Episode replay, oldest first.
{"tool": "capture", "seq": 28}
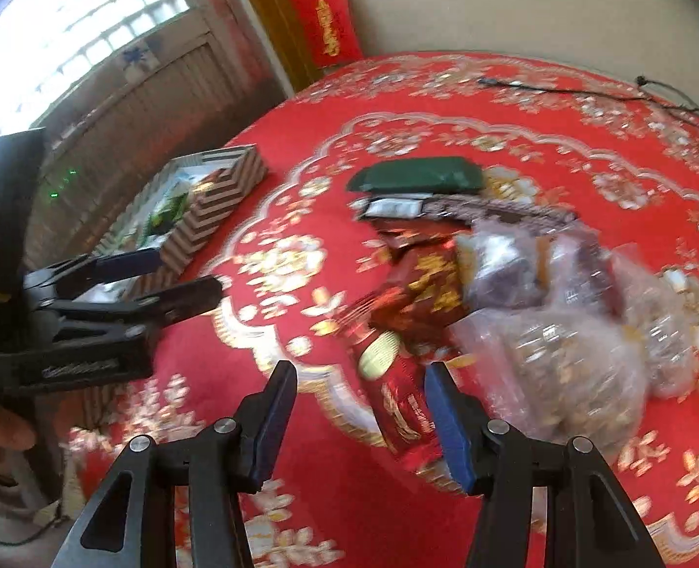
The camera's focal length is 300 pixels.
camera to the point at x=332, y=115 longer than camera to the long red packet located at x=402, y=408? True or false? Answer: true
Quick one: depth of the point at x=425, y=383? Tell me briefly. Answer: I'd say 113 mm.
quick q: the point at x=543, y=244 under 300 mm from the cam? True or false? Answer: true
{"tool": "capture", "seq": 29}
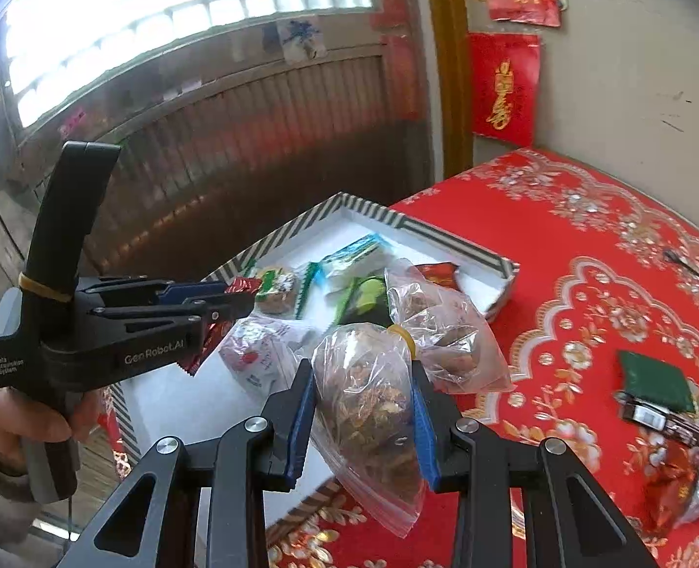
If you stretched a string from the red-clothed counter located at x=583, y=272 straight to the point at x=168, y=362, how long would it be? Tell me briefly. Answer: ~353 mm
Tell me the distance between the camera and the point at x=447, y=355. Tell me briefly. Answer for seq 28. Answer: 133 mm.
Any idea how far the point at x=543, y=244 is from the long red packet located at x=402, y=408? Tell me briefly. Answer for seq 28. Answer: Somewhere around 92 mm.
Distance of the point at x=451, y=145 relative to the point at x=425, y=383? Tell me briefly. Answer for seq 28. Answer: Somewhere around 202 mm.
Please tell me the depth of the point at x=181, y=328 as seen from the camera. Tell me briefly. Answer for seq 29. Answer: It's 125 mm away.
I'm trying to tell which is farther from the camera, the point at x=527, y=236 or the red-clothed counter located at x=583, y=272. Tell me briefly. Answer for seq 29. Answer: My answer is the point at x=527, y=236.
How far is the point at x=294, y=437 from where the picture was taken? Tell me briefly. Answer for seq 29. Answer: Approximately 73 mm.
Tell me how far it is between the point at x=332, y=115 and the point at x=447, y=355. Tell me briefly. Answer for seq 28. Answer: 333 mm or so.
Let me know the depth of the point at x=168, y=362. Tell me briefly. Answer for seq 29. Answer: The depth is 119 mm.
